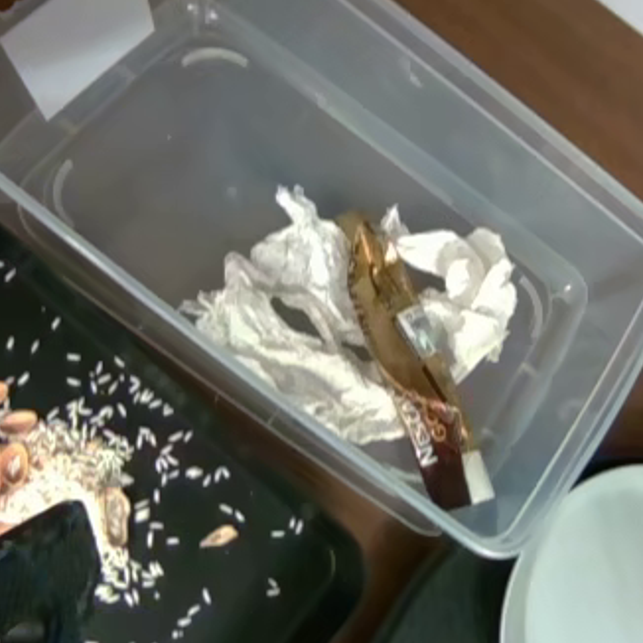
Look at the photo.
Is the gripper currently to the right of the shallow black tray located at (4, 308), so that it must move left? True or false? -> true
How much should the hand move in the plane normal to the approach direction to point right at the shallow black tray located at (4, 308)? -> left: 21.0 cm / down: 7.3 cm
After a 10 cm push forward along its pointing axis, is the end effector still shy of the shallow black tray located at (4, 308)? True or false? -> true
